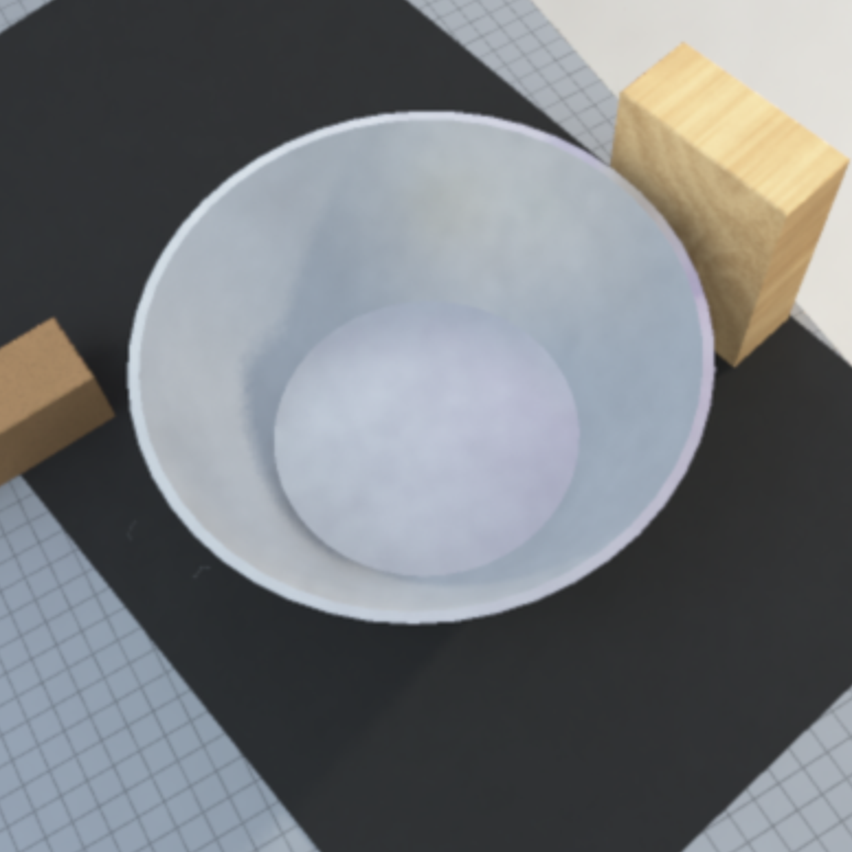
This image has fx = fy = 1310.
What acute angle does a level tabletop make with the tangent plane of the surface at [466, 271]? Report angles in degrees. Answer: about 60°
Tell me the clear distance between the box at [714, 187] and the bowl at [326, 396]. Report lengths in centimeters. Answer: about 1 centimetre
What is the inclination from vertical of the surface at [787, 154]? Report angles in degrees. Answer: about 90°
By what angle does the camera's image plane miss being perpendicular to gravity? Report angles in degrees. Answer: about 26°
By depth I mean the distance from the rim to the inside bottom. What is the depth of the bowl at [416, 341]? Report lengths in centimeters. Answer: about 7 centimetres
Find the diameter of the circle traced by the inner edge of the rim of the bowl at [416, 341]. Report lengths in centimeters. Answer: about 20 centimetres
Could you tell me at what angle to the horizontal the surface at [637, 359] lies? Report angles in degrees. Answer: about 62°
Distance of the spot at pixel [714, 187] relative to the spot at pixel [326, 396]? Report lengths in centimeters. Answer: about 18 centimetres
